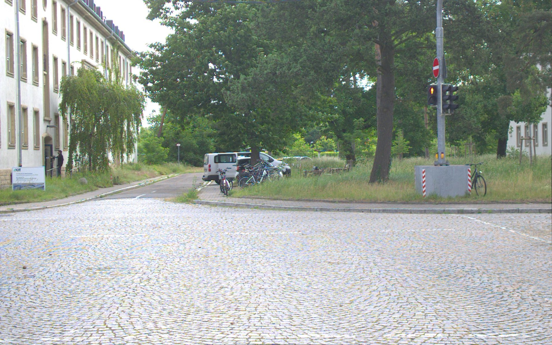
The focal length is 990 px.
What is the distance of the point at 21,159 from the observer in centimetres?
4793

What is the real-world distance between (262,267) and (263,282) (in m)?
1.50

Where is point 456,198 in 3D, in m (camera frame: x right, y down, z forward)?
(5.28, 0.85, 28.60)

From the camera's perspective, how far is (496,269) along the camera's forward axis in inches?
520

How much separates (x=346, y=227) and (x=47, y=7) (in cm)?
3875

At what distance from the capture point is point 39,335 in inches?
338

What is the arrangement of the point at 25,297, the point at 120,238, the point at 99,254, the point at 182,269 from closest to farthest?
the point at 25,297, the point at 182,269, the point at 99,254, the point at 120,238

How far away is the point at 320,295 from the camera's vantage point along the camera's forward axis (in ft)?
35.5

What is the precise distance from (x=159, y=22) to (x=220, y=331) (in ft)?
137

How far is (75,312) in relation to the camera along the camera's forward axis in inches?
387

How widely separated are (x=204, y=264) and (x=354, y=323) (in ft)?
17.2

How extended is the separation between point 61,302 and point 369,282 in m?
3.67

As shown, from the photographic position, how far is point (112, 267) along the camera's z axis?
13.9 meters

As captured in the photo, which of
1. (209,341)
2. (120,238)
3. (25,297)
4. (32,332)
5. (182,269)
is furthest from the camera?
(120,238)

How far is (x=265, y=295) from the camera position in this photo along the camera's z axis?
10837 millimetres

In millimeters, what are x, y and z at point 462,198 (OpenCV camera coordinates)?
(5467, 851, 28602)

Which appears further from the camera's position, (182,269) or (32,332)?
(182,269)

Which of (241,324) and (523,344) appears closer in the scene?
(523,344)

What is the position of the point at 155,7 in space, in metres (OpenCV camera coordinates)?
(-5.93, -8.01, 49.15)

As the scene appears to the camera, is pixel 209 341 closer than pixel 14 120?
Yes

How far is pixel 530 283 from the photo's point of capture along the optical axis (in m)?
11.8

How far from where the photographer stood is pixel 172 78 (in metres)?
48.3

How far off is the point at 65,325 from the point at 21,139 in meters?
40.9
